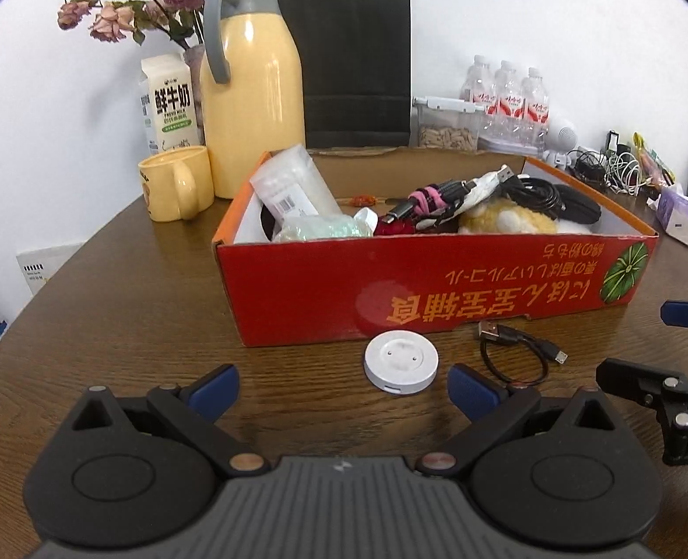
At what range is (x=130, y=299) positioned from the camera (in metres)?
0.237

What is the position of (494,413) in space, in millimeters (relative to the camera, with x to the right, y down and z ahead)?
(40, 36, 76)

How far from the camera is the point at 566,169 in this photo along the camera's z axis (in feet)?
1.940

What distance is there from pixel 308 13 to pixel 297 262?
0.483 metres

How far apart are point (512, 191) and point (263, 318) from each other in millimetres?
205

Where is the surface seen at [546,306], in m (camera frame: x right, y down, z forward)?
(0.141, 0.018, 0.197)

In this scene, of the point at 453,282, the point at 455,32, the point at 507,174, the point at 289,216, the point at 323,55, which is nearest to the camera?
the point at 453,282

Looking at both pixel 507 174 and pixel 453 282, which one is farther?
pixel 507 174

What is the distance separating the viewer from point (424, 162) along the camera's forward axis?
1.180 feet

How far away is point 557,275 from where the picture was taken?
7.11 inches

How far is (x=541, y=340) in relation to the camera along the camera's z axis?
183 millimetres

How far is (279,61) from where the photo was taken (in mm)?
335

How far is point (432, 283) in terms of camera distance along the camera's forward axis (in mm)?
173

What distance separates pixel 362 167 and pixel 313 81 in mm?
230

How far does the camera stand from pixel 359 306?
0.177 meters

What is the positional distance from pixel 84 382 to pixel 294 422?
0.150m

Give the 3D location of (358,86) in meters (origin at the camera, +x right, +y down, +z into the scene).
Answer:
(0.023, -0.311, 0.461)

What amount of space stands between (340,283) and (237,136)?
29.7cm

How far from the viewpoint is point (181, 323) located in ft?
0.699

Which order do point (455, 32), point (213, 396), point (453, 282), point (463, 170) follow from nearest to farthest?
point (213, 396) → point (453, 282) → point (463, 170) → point (455, 32)

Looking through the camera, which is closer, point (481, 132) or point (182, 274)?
point (182, 274)

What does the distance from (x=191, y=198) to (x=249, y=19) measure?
0.239 meters
